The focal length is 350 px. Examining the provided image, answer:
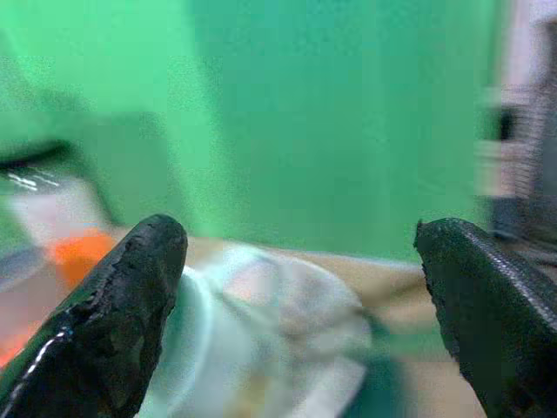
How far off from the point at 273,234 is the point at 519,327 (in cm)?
33.7

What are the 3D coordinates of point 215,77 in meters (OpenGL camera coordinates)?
(-0.060, 0.123, -0.338)

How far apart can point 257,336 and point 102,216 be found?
1.376ft

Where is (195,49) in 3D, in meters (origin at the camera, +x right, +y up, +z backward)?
(-0.079, 0.149, -0.335)

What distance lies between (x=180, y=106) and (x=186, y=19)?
87mm

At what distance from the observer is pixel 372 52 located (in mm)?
259

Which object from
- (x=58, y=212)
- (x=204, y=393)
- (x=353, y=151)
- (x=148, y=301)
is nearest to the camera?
(x=148, y=301)

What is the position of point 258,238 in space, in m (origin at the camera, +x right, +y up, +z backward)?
(-0.022, -0.039, -0.411)

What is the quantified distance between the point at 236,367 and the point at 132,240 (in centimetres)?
11.3

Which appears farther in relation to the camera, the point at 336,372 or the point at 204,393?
the point at 336,372

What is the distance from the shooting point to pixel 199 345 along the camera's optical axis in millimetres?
152

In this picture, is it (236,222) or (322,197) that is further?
(236,222)

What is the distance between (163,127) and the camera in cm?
40.4

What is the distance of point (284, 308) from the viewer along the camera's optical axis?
247 mm

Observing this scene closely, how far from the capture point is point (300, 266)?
269 millimetres

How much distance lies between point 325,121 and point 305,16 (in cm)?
8.3

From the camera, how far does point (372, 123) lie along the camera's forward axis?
0.283 meters

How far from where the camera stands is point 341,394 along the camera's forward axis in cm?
17.3

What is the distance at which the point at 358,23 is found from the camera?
0.837 ft

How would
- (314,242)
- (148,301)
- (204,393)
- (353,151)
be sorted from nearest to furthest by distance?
1. (148,301)
2. (204,393)
3. (353,151)
4. (314,242)

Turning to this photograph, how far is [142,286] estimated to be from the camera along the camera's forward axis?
7.1 cm

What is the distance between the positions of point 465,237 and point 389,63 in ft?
0.700

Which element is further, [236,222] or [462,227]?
[236,222]
